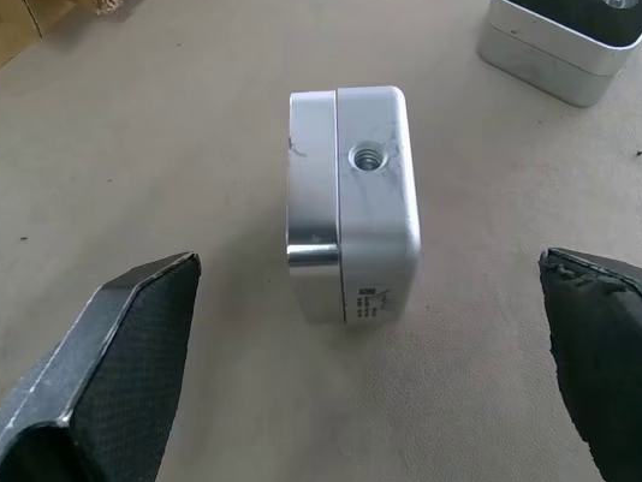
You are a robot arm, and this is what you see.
how much further is the spot at pixel (x=397, y=36) than the spot at pixel (x=345, y=298) from the cam
No need to be exact.

6 cm.

how much further is the spot at pixel (x=173, y=123) than the spot at pixel (x=367, y=345) from the cam
No need to be exact.

3 cm.

how much further is the spot at pixel (x=607, y=27) than the spot at pixel (x=358, y=131) from the cam
No need to be exact.

3 cm.

What's the distance between the spot at pixel (x=358, y=131) and the spot at pixel (x=280, y=447)? No need to be exact.

7 cm.

How far from the camera would you say the spot at pixel (x=280, y=447) is? No need to be exact.

10 cm.

What distance separates the spot at pixel (x=173, y=123) from the spot at pixel (x=397, y=36)? No need to be exact.

8 cm.

From the spot at pixel (x=607, y=27), how far is the spot at pixel (x=367, y=345)? No need to be exact.

11 cm.

